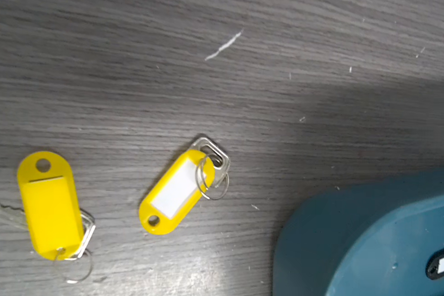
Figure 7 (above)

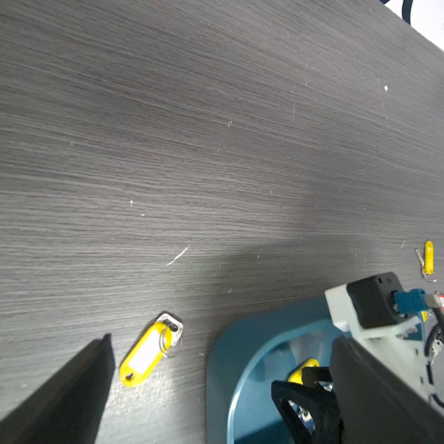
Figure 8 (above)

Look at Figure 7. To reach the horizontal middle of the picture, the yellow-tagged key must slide right.
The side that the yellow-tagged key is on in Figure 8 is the left.
